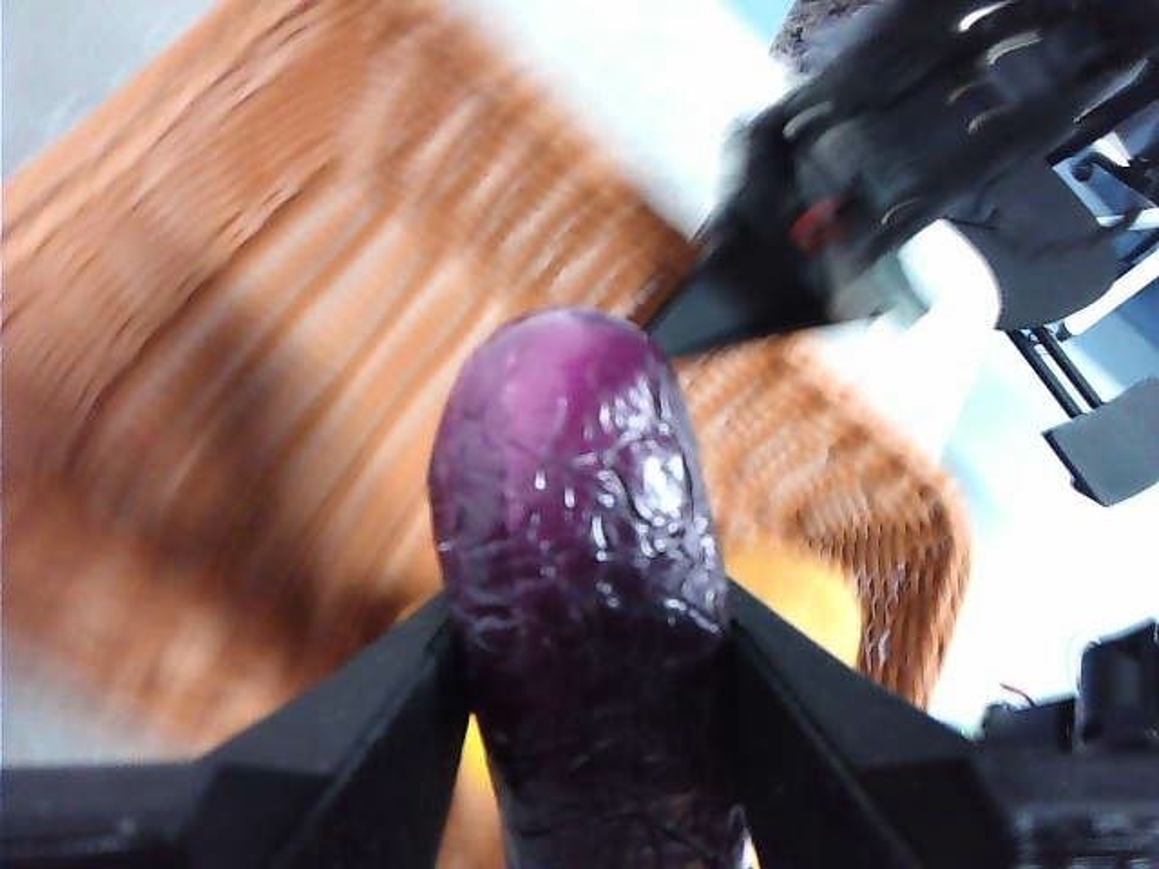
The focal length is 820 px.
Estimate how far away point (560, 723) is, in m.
0.099
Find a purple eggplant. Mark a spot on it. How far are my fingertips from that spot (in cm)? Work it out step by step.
Where the fingertips would meet: at (592, 601), depth ≈ 13.3 cm
Purple eggplant: at (580, 542), depth ≈ 9.4 cm
Forward = object depth − fingertip depth = 9.4 − 13.3 = -3.9 cm
Right of the fingertips ≈ -0.1 cm
Down from the fingertips ≈ -1.5 cm
Total distance = √(forward² + right² + down²) = √((-3.9)² + (-0.1)² + (-1.5)²) = 4.2 cm
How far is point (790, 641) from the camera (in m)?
0.100
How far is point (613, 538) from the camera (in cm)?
9.4
